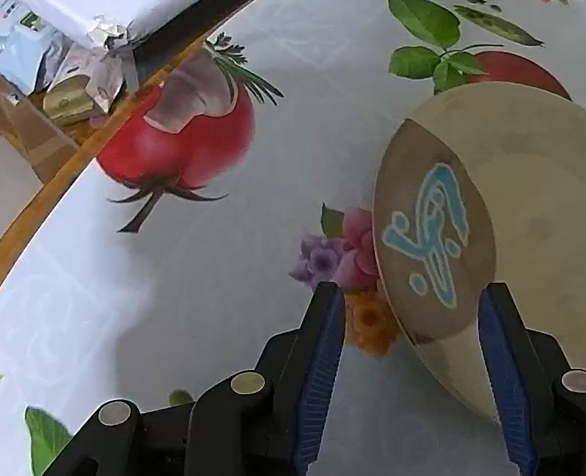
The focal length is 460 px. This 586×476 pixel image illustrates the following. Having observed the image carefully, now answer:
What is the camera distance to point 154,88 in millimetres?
169

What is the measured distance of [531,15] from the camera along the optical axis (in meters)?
0.226

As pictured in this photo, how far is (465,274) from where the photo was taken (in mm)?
143

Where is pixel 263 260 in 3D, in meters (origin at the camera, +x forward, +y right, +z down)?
(0.151, -0.010, 0.008)

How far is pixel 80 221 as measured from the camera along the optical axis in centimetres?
14.8

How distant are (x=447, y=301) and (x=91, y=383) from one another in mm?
116

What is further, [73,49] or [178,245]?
[73,49]

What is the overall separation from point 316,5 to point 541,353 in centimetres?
18.6

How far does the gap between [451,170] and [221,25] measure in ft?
0.388

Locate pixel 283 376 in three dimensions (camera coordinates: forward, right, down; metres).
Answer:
(0.088, -0.003, 0.027)

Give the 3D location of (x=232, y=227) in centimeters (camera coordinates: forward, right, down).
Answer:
(15.4, -2.1, -0.3)

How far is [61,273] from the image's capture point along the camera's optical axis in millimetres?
141

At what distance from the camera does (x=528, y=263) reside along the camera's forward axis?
15.1 cm

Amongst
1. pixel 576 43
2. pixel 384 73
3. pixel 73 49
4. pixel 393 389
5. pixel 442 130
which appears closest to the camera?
pixel 393 389

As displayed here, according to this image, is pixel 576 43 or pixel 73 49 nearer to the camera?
pixel 576 43

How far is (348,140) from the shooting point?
0.173 m

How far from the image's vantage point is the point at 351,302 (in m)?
0.148

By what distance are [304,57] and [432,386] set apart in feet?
0.465

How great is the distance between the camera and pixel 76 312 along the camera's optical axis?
13.7 cm

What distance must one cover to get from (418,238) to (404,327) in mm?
31

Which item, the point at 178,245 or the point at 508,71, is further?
the point at 508,71

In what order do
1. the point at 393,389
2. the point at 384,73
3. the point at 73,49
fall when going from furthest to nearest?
the point at 73,49, the point at 384,73, the point at 393,389

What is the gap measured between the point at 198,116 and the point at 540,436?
6.05 inches
